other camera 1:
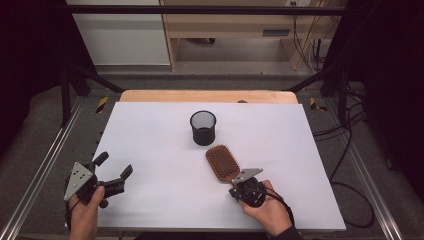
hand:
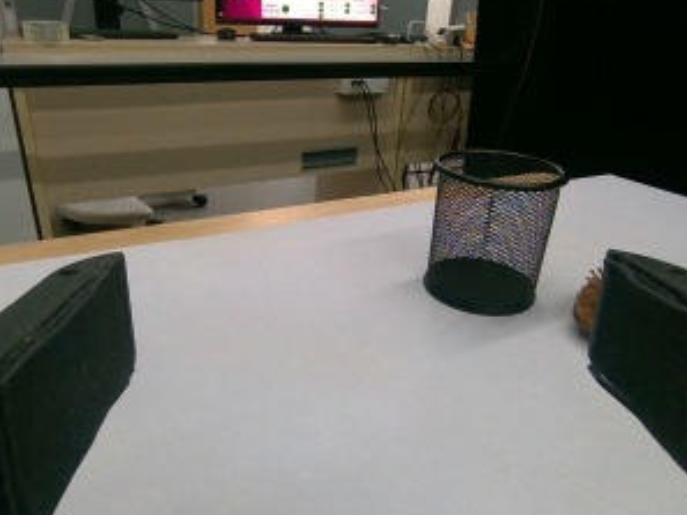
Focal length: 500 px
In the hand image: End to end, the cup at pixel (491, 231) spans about 4.9 inches.
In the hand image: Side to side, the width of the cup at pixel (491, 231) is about 3.0 inches.
